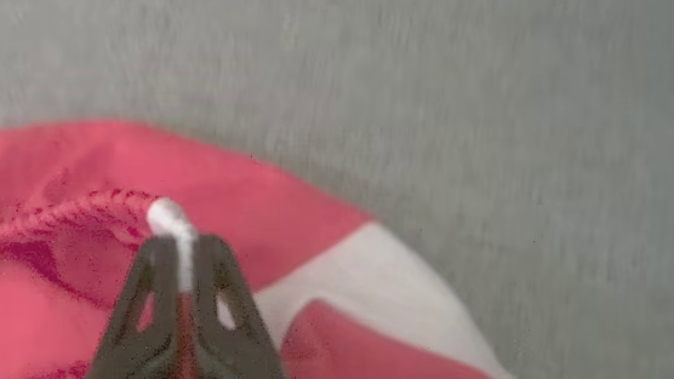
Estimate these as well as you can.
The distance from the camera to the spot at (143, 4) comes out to 0.175 m.
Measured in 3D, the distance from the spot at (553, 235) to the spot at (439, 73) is 0.053 m.
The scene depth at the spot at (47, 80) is 0.165 m.
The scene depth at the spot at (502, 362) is 0.160 m.
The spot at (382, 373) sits 0.124 m from the camera.
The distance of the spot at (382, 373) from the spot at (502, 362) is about 0.048 m.
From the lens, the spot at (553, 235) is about 0.173 m away.
